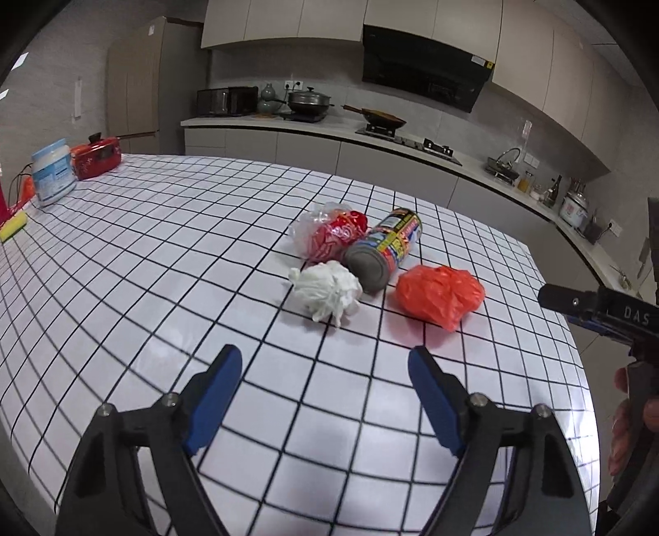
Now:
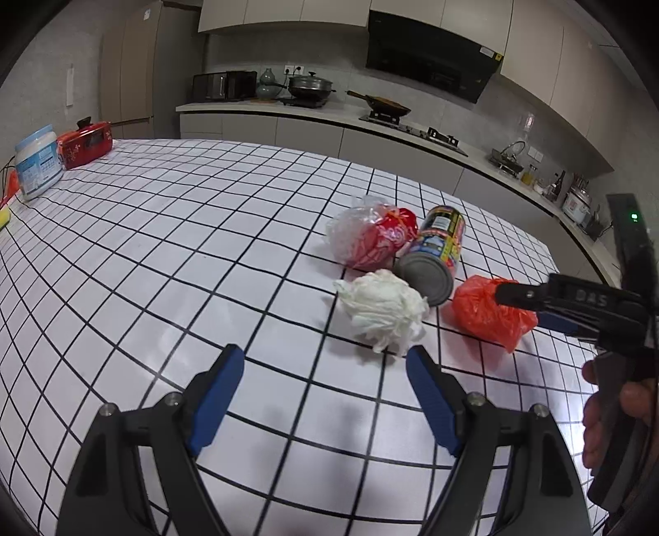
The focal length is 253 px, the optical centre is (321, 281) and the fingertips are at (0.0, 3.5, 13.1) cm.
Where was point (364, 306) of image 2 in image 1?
[304, 283]
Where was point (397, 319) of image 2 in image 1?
[329, 293]
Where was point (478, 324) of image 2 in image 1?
[413, 304]
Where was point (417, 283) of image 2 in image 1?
[361, 271]
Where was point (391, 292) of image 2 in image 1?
[326, 273]
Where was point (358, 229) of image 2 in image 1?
[310, 228]
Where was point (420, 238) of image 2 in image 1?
[366, 234]
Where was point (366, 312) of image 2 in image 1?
[305, 288]
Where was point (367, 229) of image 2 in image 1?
[317, 228]
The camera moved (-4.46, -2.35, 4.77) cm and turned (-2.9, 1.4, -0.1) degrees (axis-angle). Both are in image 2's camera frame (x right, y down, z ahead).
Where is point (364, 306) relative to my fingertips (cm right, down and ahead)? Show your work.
In image 1: (304, 283)
Lens distortion: small
With the camera's turn undone = (304, 283) rotated by (2.9, -1.4, 0.1) degrees = (298, 270)
Parallax in x = 298 − 364 = -66 px
Pixels from centre = 298 − 321 = -23 px
Depth = (focal length × move right − pixels from centre × move ahead) / parallax = (253 × (-4.46) − (-23) × 4.77) / (-66) = (-1128.38 − (-109.71)) / (-66) = -1018.67 / (-66) = 15.4 cm
Right of the camera = (x − centre x) × depth / focal length = (364 − 321) × 15.4 / 253 = 2.6 cm
Down from the camera = (y − centre y) × depth / focal length = (306 − 281) × 15.4 / 253 = 1.5 cm
From the fingertips = (right, down, depth) − fingertips = (2.6, 1.5, 15.4) − (0.0, 3.5, 13.1) = (2.6, -2.0, 2.3) cm
Between the fingers? no
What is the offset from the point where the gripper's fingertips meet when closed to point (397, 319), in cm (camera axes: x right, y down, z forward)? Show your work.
In image 1: (329, 293)
Lens distortion: small
With the camera's turn undone = (329, 293) rotated by (2.9, -1.4, 0.1) degrees = (323, 280)
Parallax in x = 323 − 397 = -74 px
Pixels from centre = 323 − 321 = 2 px
Depth = (focal length × move right − pixels from centre × move ahead) / parallax = (253 × (-4.46) − 2 × 4.77) / (-74) = (-1128.38 − 9.54) / (-74) = -1137.92 / (-74) = 15.4 cm
Right of the camera ≈ 4.8 cm
Down from the camera ≈ 2.4 cm
From the fingertips = (right, down, depth) − fingertips = (4.8, 2.4, 15.4) − (0.0, 3.5, 13.1) = (4.8, -1.1, 2.3) cm
Between the fingers? no
